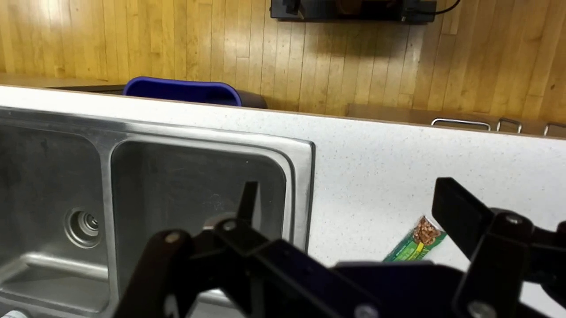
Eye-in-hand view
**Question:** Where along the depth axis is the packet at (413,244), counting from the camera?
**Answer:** 21.2 inches.

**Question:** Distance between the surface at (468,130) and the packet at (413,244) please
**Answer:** 8.0 inches.

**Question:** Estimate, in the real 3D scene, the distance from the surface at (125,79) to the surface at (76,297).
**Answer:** 42.0 inches.

